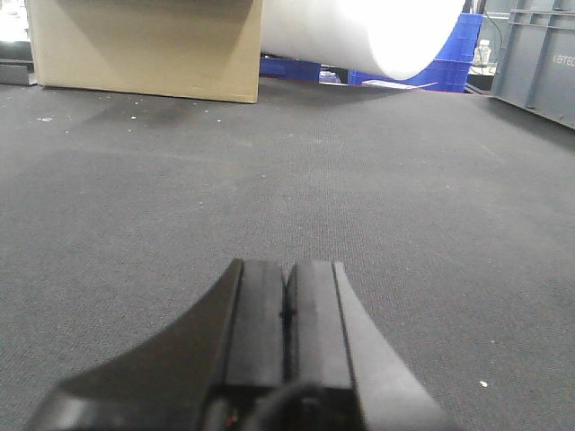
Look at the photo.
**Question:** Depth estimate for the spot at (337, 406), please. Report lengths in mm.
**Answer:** 69

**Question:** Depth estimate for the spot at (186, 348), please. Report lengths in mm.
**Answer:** 74

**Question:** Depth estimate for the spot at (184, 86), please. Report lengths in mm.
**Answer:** 933

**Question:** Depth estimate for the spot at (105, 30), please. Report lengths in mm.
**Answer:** 886

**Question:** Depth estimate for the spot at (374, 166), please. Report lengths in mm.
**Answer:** 640

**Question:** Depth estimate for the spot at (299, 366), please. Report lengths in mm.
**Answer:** 76

